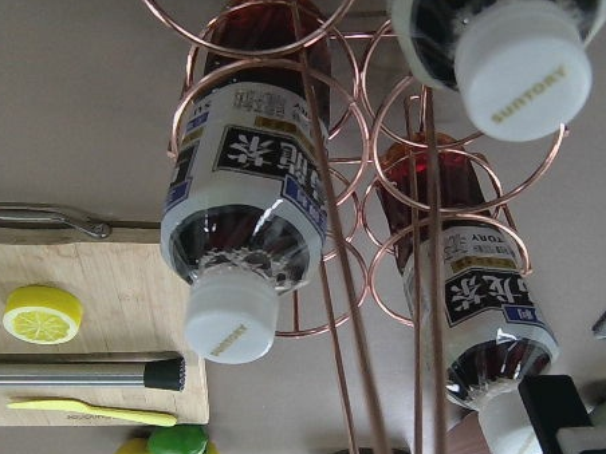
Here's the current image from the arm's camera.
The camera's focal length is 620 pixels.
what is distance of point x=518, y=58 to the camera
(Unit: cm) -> Roughly 17.2 centimeters from the viewpoint.
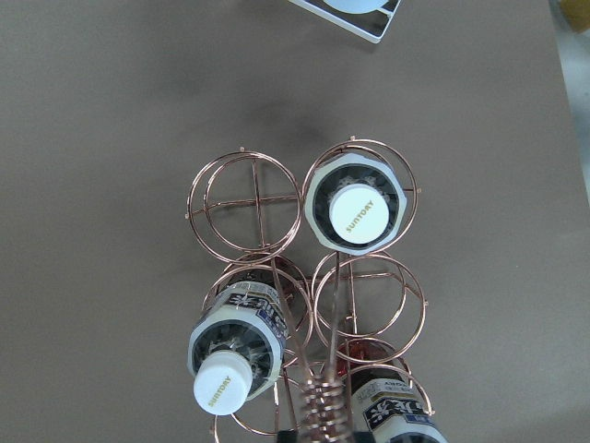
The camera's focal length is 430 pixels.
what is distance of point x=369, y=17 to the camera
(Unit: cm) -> Roughly 40.8 centimeters from the viewpoint.
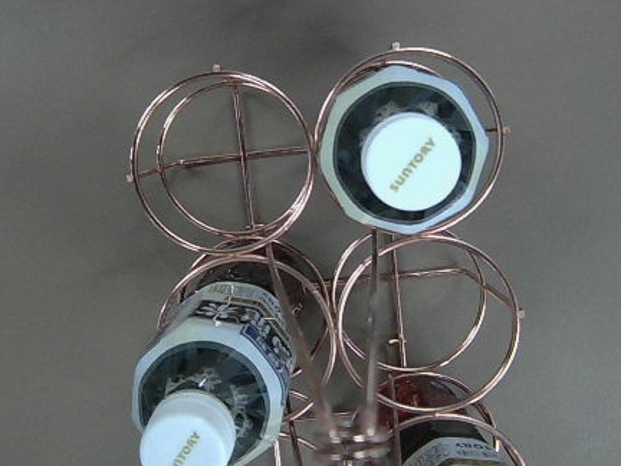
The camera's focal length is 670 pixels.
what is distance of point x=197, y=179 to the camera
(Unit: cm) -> Roughly 41.8 centimeters from the viewpoint.
